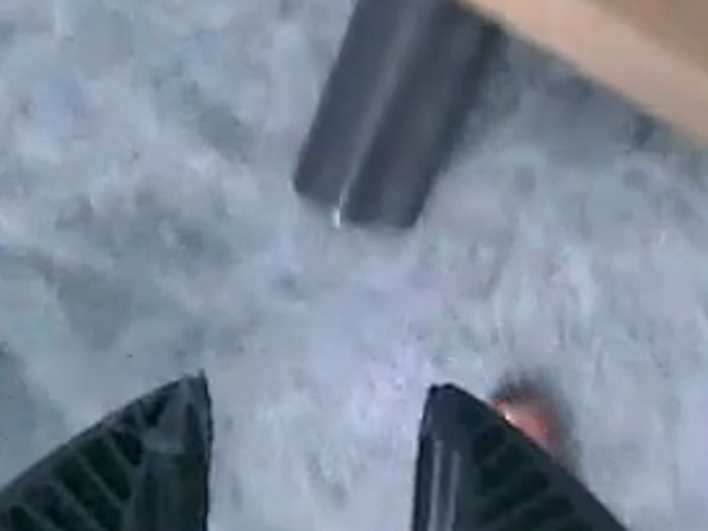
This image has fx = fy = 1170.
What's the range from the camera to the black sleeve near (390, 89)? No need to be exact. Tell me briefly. Somewhere near 15 cm.
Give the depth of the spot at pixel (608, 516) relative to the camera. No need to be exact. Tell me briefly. Maybe 11 cm.
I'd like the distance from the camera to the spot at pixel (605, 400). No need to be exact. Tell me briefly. Close to 17 cm.
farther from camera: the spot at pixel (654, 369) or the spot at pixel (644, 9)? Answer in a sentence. It would be the spot at pixel (654, 369).
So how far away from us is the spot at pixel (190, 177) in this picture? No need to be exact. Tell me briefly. About 16 cm from the camera.
